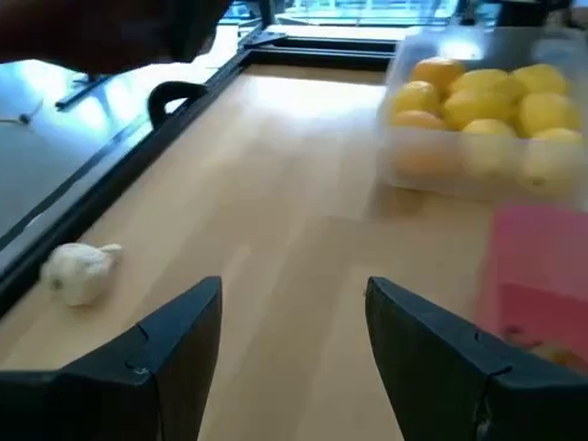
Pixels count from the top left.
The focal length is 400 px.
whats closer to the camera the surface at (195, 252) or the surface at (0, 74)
the surface at (195, 252)
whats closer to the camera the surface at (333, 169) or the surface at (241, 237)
the surface at (241, 237)
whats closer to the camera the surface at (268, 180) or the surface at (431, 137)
the surface at (431, 137)
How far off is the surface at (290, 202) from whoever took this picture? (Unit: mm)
380mm
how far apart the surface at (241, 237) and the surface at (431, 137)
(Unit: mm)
182mm
